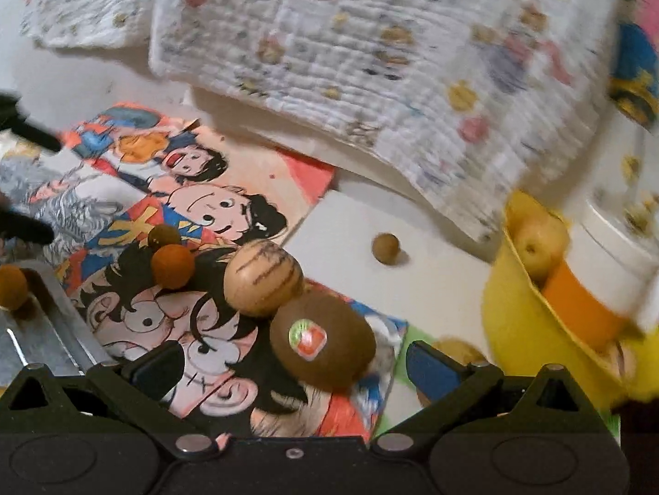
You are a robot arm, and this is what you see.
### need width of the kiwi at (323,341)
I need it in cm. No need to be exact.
approx. 7 cm

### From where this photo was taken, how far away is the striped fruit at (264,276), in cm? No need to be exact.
approx. 22 cm

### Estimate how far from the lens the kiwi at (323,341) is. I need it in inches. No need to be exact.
approx. 7 in

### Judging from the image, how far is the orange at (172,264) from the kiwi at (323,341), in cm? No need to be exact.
approx. 12 cm

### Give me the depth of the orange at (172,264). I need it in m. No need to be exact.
approx. 0.24 m

